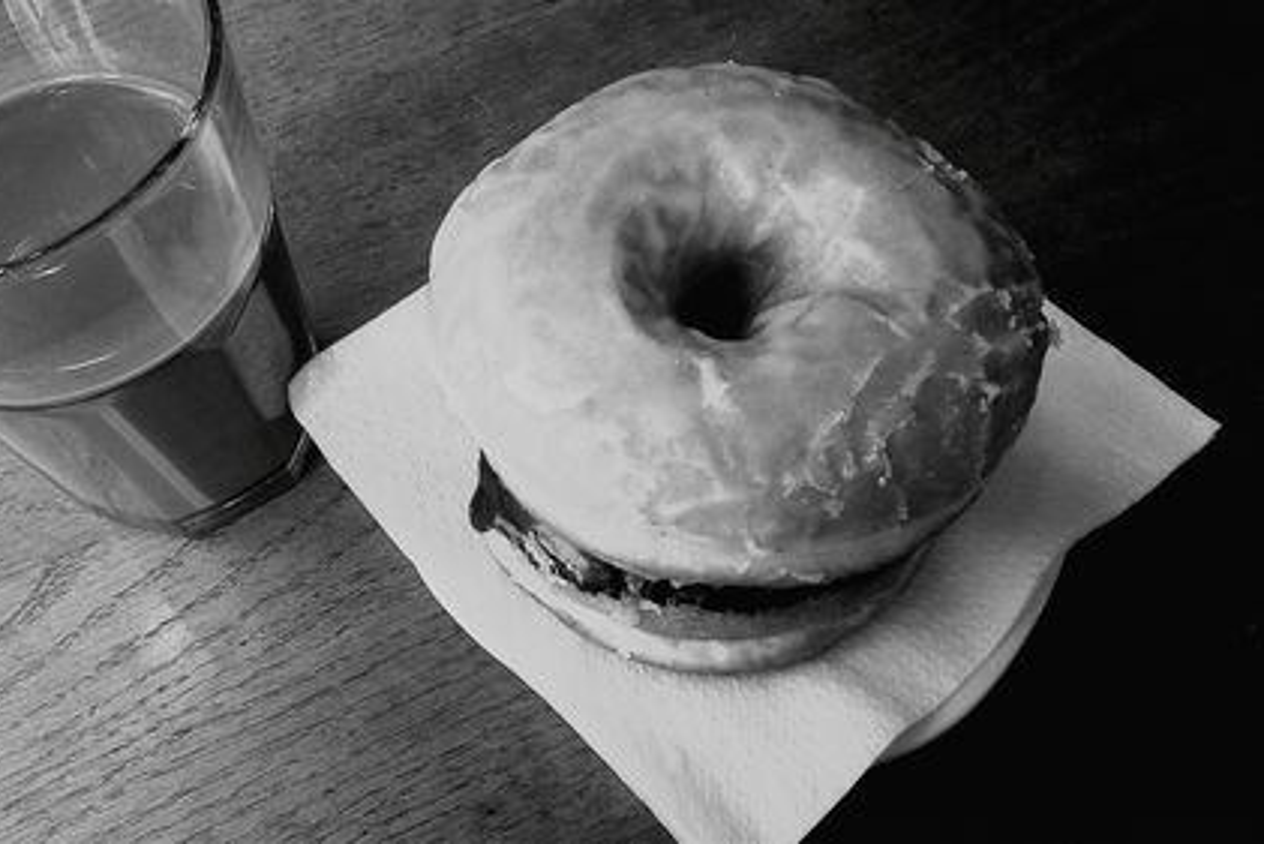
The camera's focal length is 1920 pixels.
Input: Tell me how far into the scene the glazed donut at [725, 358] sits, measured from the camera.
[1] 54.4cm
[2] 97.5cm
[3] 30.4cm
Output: 3
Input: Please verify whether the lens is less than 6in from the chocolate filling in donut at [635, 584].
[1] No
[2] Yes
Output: 1
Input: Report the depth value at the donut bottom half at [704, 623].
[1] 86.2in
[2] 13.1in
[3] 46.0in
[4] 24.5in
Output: 2
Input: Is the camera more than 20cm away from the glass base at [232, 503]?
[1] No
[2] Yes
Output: 2
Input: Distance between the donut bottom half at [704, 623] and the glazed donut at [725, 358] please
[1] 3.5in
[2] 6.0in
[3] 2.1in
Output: 3
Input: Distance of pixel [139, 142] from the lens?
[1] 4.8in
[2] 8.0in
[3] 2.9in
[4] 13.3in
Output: 4
